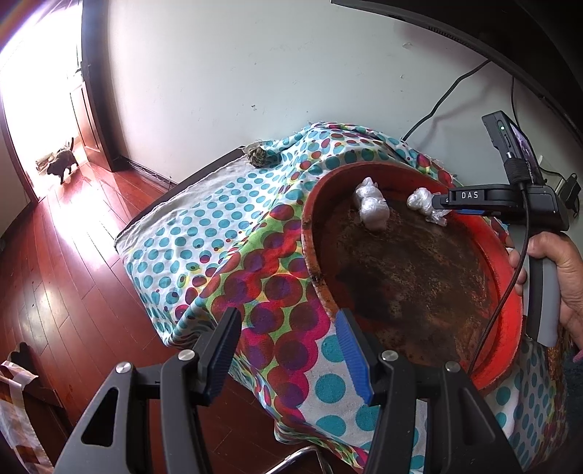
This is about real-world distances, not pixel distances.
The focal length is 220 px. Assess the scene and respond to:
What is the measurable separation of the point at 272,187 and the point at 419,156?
1.111ft

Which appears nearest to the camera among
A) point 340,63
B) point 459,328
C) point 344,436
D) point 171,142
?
point 344,436

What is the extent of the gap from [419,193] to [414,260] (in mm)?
106

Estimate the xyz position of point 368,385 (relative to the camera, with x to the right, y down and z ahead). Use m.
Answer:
(0.028, 0.047, 0.065)

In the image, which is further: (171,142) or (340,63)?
(171,142)

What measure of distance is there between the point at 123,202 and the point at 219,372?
5.018ft

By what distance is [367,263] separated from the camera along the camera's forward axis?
0.227 meters

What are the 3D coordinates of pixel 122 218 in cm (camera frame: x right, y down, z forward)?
(-97.1, -19.9, 104.8)

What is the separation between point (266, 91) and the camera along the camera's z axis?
49.6 centimetres

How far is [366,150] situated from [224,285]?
31.4 centimetres

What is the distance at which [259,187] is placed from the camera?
1.718 feet

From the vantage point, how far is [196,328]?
0.261 meters

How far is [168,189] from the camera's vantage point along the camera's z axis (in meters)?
1.175

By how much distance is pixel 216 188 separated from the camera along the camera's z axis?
0.516 meters

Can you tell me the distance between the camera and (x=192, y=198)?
19.21 inches

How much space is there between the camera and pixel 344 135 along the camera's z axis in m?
0.378

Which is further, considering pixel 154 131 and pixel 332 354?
pixel 154 131

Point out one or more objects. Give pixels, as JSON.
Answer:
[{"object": "cat", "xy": [62, 164]}, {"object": "red wooden floor", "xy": [62, 262]}]
